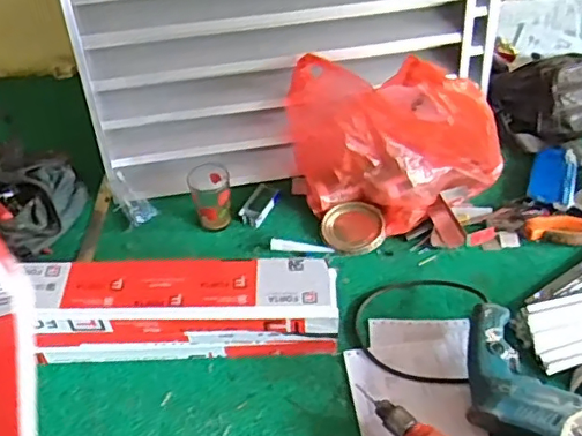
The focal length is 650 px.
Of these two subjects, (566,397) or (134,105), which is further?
(134,105)

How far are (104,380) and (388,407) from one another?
0.39 metres

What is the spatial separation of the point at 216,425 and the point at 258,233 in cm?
34.0

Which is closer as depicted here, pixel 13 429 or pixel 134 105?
pixel 13 429

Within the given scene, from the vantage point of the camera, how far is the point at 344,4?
1.07 metres

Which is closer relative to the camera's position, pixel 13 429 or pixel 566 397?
pixel 13 429

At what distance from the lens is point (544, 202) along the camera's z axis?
1.11 m

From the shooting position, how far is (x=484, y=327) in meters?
0.88

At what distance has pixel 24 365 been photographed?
57.3 centimetres

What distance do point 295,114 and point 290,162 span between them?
0.09m

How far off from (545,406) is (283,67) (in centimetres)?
62.1

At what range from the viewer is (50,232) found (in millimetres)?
1028

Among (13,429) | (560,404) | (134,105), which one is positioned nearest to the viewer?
(13,429)

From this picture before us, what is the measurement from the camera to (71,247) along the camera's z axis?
106.2 cm

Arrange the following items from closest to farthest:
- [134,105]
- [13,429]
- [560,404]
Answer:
[13,429] < [560,404] < [134,105]

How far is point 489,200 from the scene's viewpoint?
1.13 m

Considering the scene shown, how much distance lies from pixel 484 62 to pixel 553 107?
155 millimetres

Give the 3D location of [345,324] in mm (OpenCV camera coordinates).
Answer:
(78, 155, 929)

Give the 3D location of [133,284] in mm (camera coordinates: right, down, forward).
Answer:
(-208, 89, 848)

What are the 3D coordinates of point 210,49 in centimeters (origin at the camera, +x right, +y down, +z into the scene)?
(-13.4, -27.6, 108.8)

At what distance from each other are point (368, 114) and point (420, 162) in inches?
4.65

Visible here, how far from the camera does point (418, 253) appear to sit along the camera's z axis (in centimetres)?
105.1

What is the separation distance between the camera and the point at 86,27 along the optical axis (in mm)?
967
